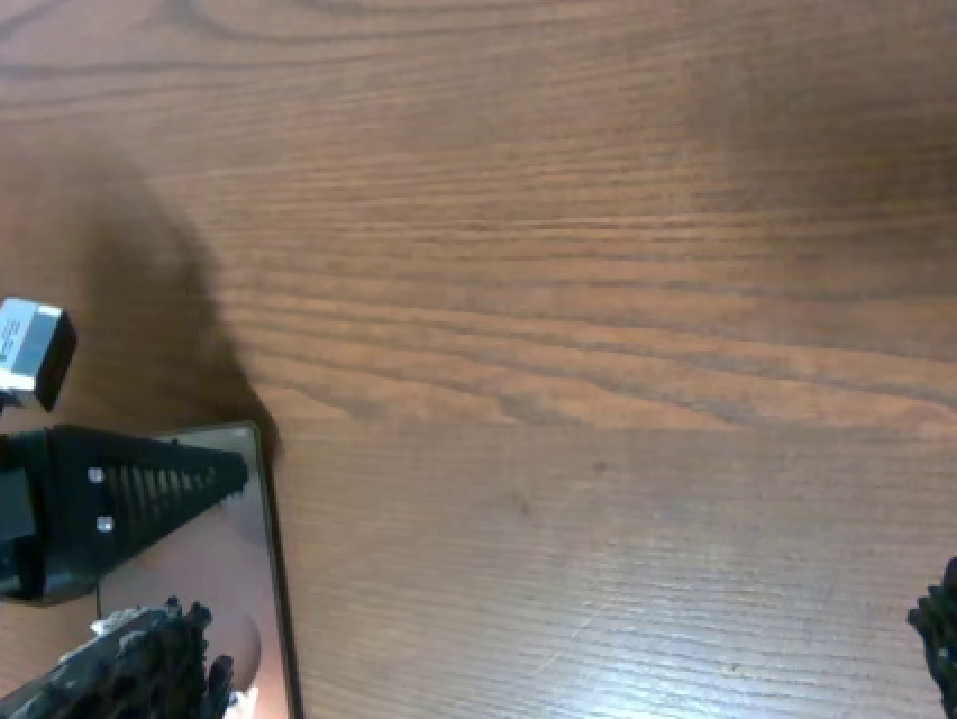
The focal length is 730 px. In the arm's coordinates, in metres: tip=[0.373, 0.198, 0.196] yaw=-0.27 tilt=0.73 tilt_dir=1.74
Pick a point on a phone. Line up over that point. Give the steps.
Phone: at (214, 565)
Spot straight below the gripper: (730, 580)
Offset right in the picture ≈ -0.247 m
Offset up in the picture ≈ 0.003 m
Picture right, in the arm's axes = (cos(yaw), sin(yaw)) = (cos(-0.27), sin(-0.27)) = (0.964, -0.267)
Picture up, in the arm's axes = (-sin(yaw), cos(yaw)) = (0.267, 0.964)
Move = offset right × picture right + offset up × picture up = -0.247 × (0.964, -0.267) + 0.003 × (0.267, 0.964) = (-0.237, 0.069) m
New position = tip + move = (0.373, 0.198) + (-0.237, 0.069) = (0.136, 0.267) m
Distance to move = √((-0.237)² + 0.069²) = 0.247 m
Lined up before the move (within 0.02 m)? 0.247 ≥ 0.02, so no
